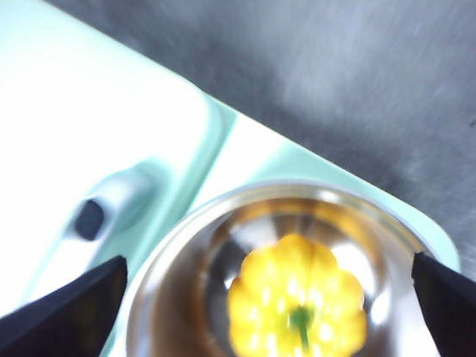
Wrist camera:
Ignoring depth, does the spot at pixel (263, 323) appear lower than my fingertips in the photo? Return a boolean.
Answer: true
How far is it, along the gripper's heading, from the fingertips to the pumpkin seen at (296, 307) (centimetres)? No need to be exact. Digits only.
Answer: 6
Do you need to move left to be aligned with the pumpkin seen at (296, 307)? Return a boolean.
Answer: false
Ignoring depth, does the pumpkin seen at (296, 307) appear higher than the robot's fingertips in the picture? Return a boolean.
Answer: false
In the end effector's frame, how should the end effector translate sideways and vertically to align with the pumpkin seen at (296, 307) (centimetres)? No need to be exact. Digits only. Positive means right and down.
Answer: 1, 7
